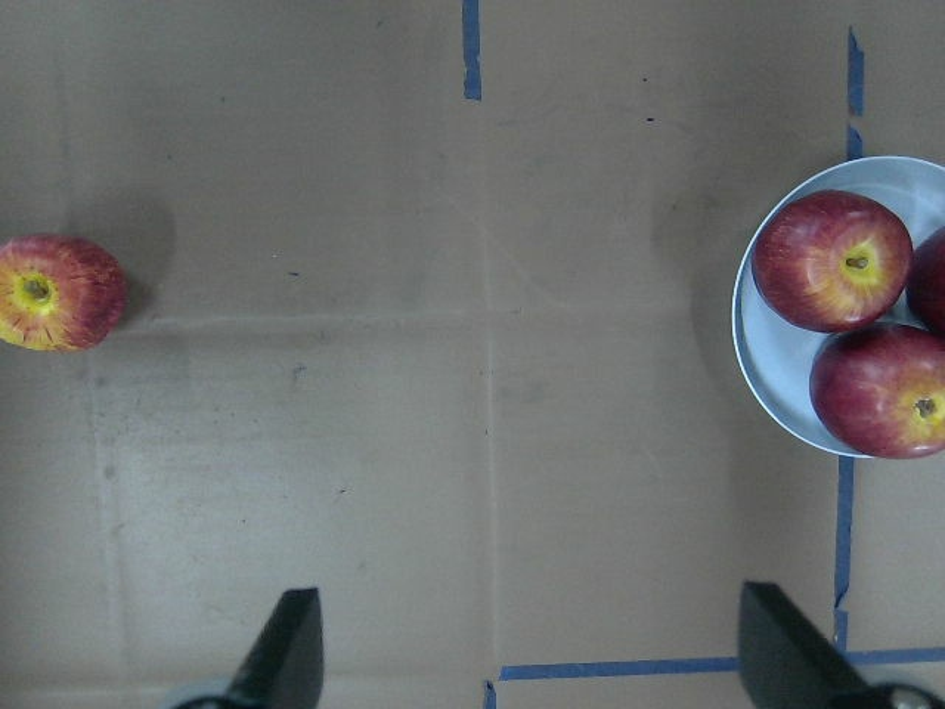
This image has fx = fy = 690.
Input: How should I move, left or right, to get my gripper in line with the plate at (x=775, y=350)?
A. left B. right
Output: B
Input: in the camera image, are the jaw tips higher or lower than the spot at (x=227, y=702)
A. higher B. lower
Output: A
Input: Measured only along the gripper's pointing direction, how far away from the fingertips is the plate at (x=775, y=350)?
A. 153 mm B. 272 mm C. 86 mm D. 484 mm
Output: B
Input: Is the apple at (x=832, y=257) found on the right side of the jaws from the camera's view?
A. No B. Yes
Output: B
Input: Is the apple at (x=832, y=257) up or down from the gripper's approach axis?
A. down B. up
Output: B
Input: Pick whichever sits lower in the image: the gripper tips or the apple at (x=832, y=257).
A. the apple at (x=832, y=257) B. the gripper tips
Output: B
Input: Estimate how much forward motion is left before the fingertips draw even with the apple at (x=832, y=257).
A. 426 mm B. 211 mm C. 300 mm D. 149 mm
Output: B
